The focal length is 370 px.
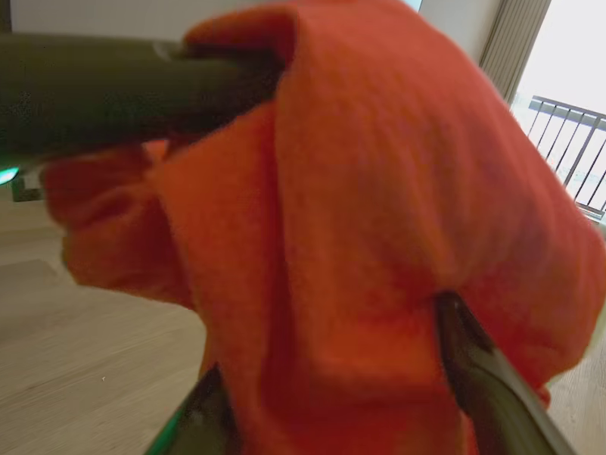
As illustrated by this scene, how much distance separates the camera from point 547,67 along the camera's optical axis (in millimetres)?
2879

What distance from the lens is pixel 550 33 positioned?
9.277 ft

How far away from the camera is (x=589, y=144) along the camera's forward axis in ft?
9.068

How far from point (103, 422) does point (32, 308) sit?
0.360 metres

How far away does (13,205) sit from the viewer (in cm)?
126.8

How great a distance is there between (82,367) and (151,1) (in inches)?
47.25

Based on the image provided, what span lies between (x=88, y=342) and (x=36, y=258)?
367 mm

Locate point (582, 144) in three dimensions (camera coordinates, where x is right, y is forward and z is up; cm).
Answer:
(228.0, 280.0, 68.5)

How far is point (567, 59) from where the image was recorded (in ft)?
9.106

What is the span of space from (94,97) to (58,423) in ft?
2.448

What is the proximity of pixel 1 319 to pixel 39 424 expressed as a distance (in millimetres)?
302

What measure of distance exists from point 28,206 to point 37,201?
0.029 m

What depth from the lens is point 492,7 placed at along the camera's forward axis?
2.881 metres

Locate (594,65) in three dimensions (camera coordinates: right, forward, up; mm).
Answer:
(2271, 2662, 1282)

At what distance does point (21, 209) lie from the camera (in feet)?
4.125

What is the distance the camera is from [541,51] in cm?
284.7

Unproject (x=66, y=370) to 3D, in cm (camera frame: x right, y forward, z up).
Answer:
(-42.9, 73.4, -26.3)

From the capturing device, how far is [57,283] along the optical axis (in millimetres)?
958
